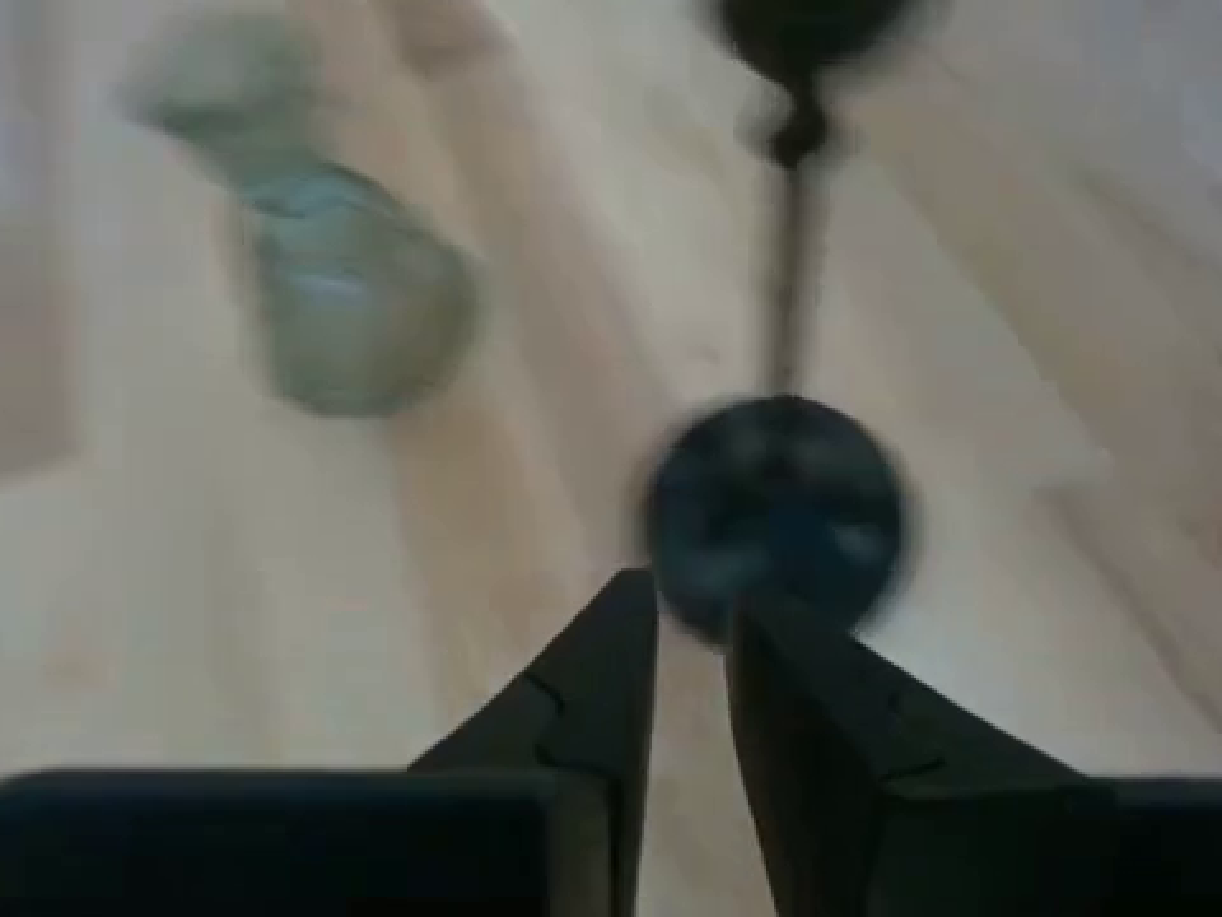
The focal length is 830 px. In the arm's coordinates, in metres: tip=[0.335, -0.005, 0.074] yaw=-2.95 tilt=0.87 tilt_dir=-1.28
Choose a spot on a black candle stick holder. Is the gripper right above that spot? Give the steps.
Black candle stick holder: pixel (777, 497)
Spot straight below the gripper: (709, 737)
Offset right in the picture: about 0.019 m
Offset up in the picture: about 0.051 m
Picture right, in the arm's axes = (cos(yaw), sin(yaw)) = (cos(-2.95), sin(-2.95)) = (-0.982, -0.190)
Picture up, in the arm's axes = (-sin(yaw), cos(yaw)) = (0.190, -0.982)
Move = offset right * picture right + offset up * picture up = 0.019 * (-0.982, -0.190) + 0.051 * (0.190, -0.982) = (-0.009, -0.054) m
Goal = tip + move = (0.335, -0.005) + (-0.009, -0.054) = (0.326, -0.059) m
Length of the move = sqrt((-0.009)^2 + (-0.054)^2) = 0.055 m
Lined up (within 0.02 m)? 0.055 >= 0.02, so no
